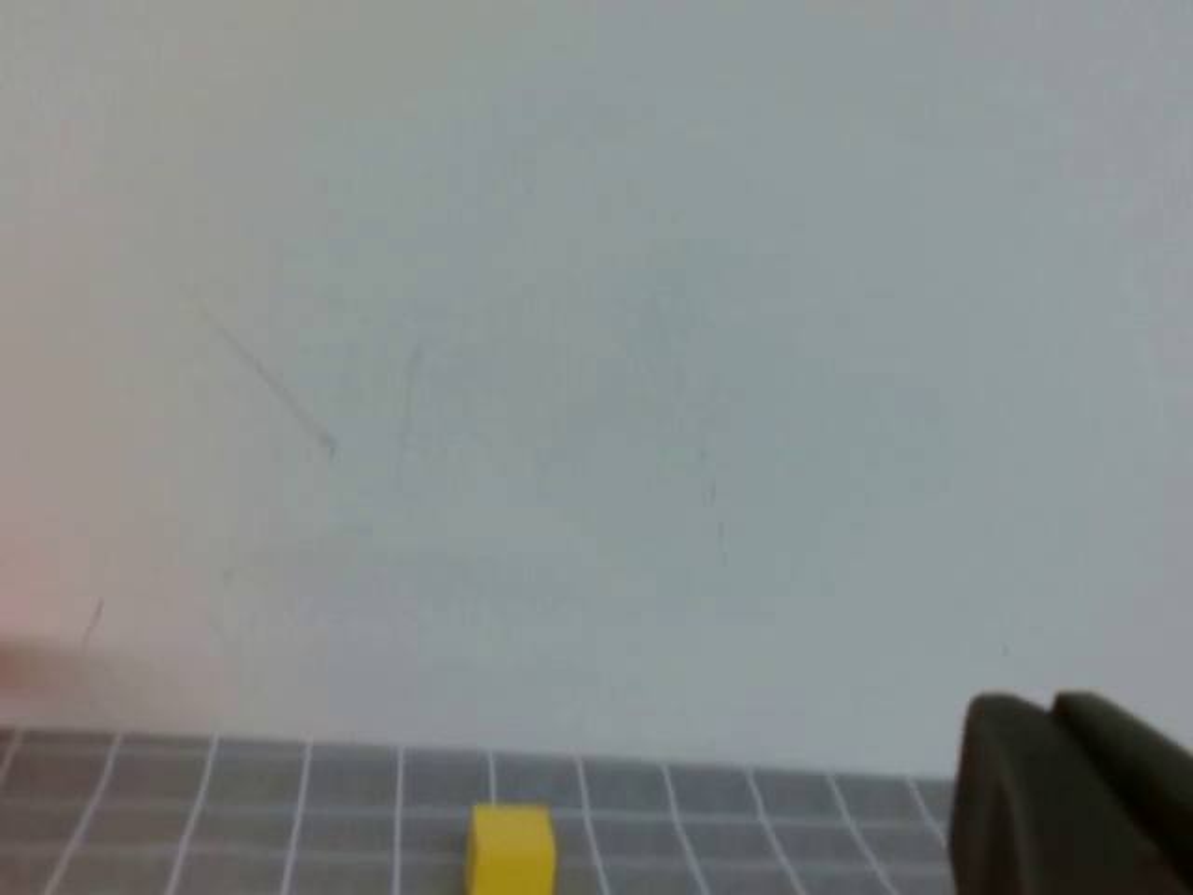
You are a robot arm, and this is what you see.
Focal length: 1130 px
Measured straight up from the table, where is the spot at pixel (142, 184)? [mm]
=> 270 millimetres
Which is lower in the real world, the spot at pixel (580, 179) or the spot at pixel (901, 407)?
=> The spot at pixel (901, 407)
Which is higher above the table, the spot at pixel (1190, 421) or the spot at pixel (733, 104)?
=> The spot at pixel (733, 104)
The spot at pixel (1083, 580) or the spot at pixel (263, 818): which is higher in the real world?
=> The spot at pixel (1083, 580)
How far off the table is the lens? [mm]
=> 325 millimetres
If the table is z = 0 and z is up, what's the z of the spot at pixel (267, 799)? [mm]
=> 0 millimetres
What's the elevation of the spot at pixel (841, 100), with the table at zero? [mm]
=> 346 millimetres
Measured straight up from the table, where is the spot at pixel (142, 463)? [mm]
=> 139 millimetres
